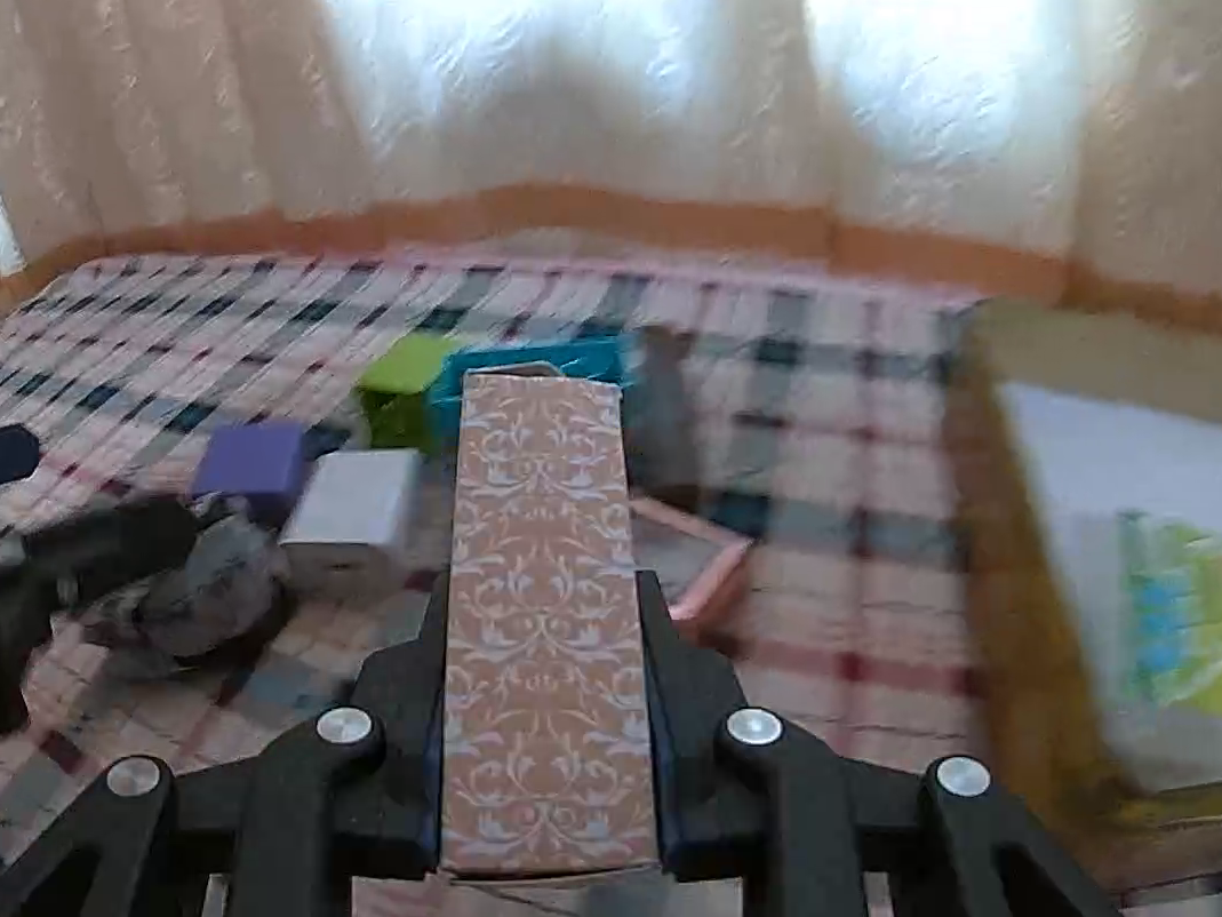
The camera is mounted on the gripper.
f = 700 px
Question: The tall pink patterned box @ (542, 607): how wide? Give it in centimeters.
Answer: From the image, the width of the tall pink patterned box @ (542, 607) is estimated at 2.5 cm.

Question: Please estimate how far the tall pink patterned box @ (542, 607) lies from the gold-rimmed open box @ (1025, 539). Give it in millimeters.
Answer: The vector from the tall pink patterned box @ (542, 607) to the gold-rimmed open box @ (1025, 539) has a length of 127 mm.

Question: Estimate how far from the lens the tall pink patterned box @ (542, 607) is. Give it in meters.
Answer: Looking through the camera, the tall pink patterned box @ (542, 607) is about 0.089 m away.

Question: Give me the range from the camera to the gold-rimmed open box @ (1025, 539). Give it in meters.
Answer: The estimated depth of the gold-rimmed open box @ (1025, 539) from the camera is 0.139 m.

